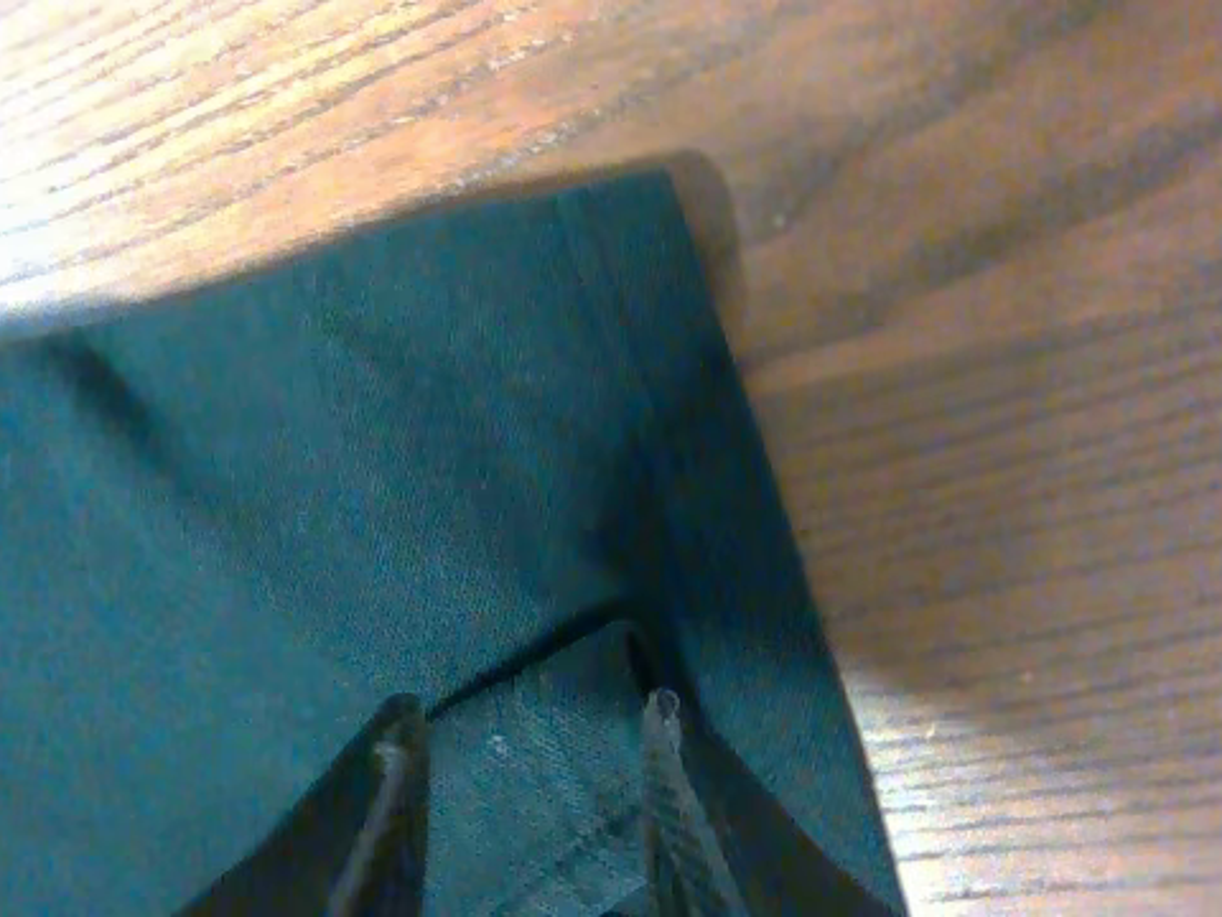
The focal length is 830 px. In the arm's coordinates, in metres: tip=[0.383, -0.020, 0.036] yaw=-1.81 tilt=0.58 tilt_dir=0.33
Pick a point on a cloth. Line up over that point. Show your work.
Cloth: at (115, 543)
Going straight down, the gripper lands at: (620, 678)
Error right in the image ≈ -0.112 m
Error up in the image ≈ 0.019 m
Image right, in the arm's axes = (cos(yaw), sin(yaw)) = (cos(-1.81), sin(-1.81)) = (-0.237, -0.972)
Image up, in the arm's axes = (-sin(yaw), cos(yaw)) = (0.972, -0.237)
Move = error right * image right + error up * image up = -0.112 * (-0.237, -0.972) + 0.019 * (0.972, -0.237) = (0.045, 0.104) m
New position = tip + move = (0.383, -0.020) + (0.045, 0.104) = (0.428, 0.084) m
Distance to move = sqrt(0.045^2 + 0.104^2) = 0.113 m
Lined up before the move (within 0.02 m)? 0.113 >= 0.02, so no
